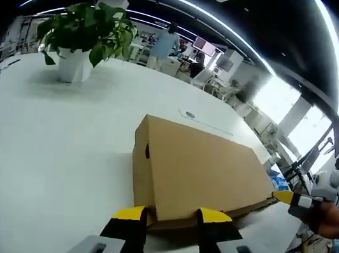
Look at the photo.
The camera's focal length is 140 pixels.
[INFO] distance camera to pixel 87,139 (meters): 0.23
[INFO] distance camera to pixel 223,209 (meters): 0.12
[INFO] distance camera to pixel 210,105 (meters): 0.81
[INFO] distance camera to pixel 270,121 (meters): 3.61
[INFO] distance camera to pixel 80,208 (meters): 0.13
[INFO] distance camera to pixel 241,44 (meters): 3.70
